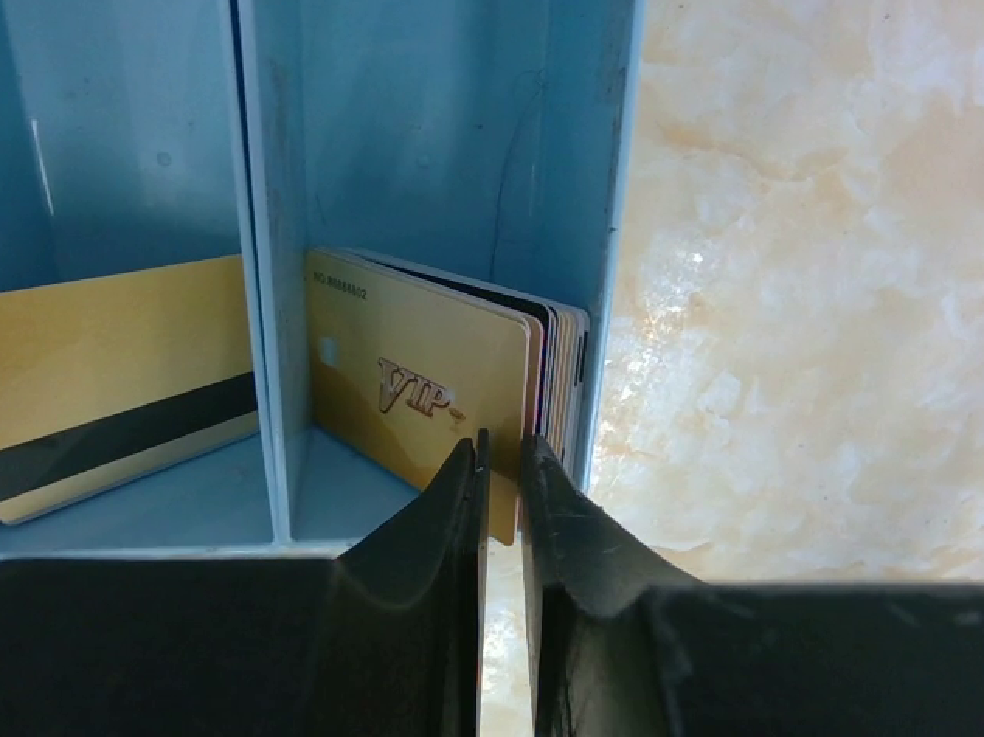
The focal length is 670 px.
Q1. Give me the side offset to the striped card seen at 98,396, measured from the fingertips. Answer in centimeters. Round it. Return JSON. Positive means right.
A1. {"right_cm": -10}

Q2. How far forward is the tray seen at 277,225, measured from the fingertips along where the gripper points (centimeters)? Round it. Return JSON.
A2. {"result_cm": 4}

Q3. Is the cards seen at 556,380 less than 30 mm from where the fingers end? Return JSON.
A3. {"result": true}

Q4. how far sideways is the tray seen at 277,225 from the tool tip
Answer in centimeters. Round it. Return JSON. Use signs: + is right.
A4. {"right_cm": -5}

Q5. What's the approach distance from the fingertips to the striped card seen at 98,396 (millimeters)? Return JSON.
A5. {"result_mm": 19}

